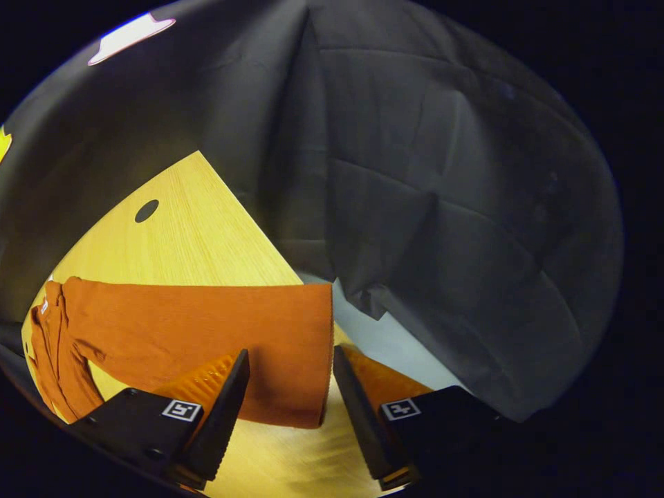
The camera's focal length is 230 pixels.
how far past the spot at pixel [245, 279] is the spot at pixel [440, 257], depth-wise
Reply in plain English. 23.0 centimetres farther.
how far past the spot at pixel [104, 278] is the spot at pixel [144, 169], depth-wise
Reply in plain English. 12.7 centimetres farther.
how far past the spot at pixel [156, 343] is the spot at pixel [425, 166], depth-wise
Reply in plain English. 21.6 centimetres farther.
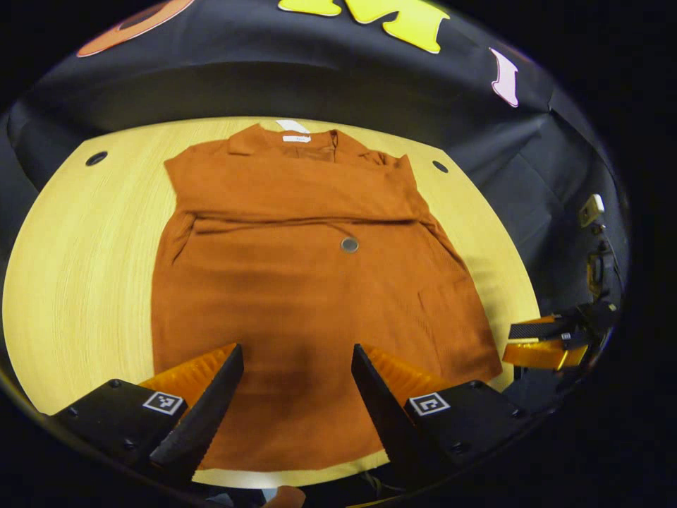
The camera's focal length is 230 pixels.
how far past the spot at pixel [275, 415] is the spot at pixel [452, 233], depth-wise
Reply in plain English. 24.5 centimetres farther.
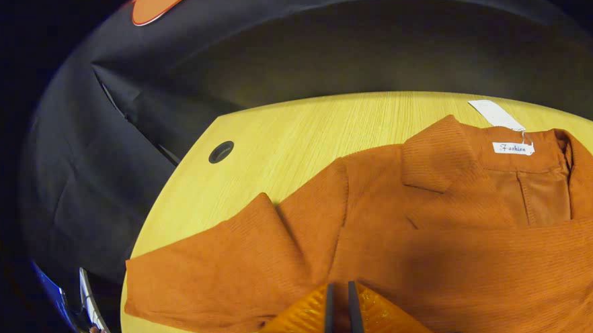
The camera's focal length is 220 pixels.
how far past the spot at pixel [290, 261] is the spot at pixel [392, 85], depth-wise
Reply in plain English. 12.7 centimetres farther.
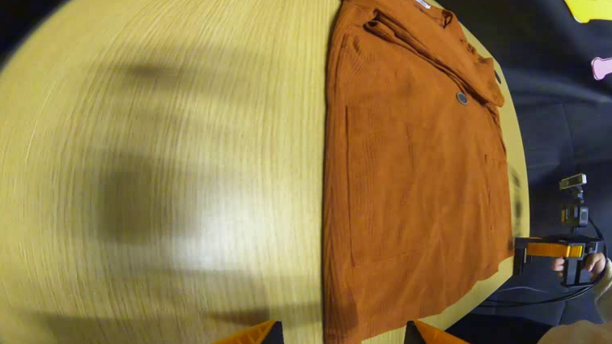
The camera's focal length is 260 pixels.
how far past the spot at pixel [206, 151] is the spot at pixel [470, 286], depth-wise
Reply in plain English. 9.8 centimetres farther.
